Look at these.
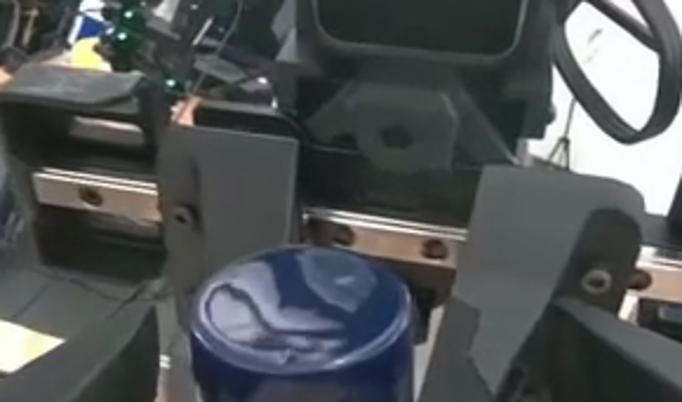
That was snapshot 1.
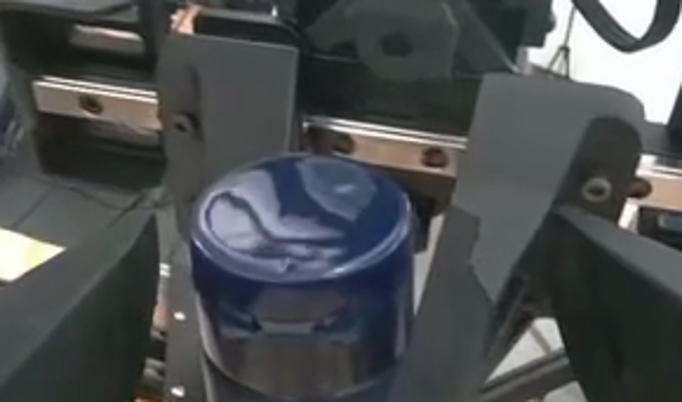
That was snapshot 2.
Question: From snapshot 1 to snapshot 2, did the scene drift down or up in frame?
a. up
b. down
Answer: a

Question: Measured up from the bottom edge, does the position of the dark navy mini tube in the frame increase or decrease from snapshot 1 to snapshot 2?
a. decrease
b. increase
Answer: b

